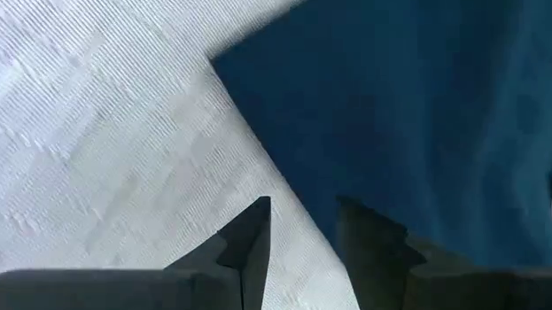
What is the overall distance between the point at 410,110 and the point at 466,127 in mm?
49

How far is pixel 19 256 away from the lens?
0.342 ft

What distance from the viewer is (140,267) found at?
12.0 centimetres

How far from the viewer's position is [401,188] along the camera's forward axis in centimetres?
16.9

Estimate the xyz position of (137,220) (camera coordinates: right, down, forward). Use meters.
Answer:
(-0.058, 0.027, 0.119)

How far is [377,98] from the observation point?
15.8 centimetres

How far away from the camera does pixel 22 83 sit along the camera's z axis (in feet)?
0.332

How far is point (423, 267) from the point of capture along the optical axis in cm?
5.6

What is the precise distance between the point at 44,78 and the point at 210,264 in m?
0.098

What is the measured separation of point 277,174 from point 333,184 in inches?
1.28

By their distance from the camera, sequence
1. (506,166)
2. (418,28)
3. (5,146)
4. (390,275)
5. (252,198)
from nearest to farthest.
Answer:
(390,275) → (5,146) → (252,198) → (418,28) → (506,166)

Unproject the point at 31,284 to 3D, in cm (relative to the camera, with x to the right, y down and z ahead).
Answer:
(-2.9, 1.5, 3.4)

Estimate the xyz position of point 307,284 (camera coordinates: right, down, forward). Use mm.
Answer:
(17, 70, 153)

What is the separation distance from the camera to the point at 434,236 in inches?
7.26

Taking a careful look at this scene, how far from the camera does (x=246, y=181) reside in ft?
0.445

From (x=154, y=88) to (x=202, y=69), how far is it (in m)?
0.021

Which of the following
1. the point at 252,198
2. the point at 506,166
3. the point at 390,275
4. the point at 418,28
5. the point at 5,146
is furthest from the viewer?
the point at 506,166

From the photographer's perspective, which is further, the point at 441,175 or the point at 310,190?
the point at 441,175

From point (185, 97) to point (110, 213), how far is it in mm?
56

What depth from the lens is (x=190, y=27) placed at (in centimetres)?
12.1

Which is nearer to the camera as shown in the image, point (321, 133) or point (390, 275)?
point (390, 275)

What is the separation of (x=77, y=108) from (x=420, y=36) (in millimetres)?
177
